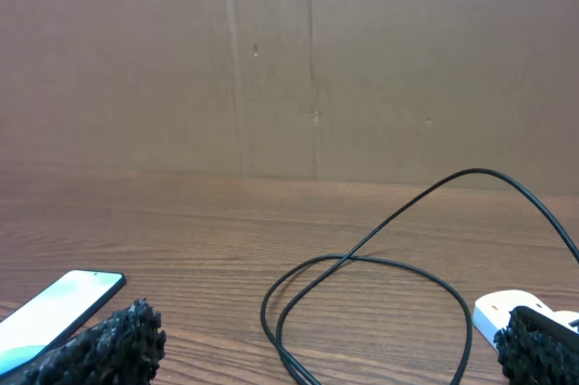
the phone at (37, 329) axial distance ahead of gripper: 177 millimeters
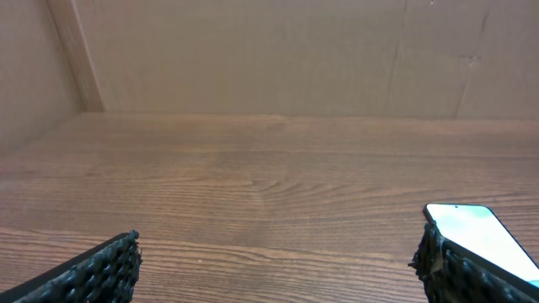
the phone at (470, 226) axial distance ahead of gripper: 169 millimeters
